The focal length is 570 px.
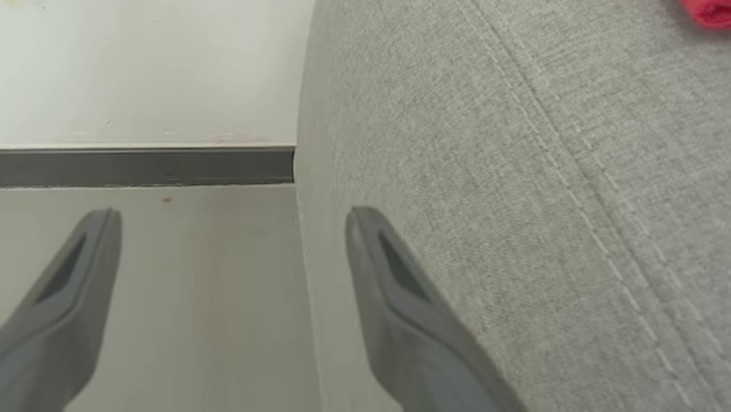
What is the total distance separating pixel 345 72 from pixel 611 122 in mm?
153

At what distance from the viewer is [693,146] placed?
138mm

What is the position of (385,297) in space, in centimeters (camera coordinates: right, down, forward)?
(0.3, 1.4, 8.7)

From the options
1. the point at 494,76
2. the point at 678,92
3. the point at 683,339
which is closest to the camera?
the point at 683,339

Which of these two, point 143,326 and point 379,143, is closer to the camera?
point 379,143

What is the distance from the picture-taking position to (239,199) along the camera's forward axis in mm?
580

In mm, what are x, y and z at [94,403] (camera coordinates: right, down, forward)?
(-207, 153, 407)

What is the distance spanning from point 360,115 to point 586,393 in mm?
155

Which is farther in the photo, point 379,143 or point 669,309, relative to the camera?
point 379,143

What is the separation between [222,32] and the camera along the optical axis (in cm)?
46.6

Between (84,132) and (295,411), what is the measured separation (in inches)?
12.96

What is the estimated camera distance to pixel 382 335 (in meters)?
0.088

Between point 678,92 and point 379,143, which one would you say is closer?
point 678,92

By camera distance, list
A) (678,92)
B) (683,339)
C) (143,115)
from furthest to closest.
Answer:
(143,115)
(678,92)
(683,339)

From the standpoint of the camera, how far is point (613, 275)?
12.7 centimetres

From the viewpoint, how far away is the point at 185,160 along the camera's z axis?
21.77 inches

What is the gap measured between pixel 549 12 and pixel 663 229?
8.6cm

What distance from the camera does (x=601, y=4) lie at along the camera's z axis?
0.592 ft

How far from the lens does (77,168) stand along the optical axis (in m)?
0.541

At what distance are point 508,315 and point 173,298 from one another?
404mm

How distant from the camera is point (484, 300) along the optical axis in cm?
14.8

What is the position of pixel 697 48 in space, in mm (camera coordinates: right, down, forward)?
(82, -40, 158)

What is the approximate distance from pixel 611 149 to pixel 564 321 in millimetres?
44
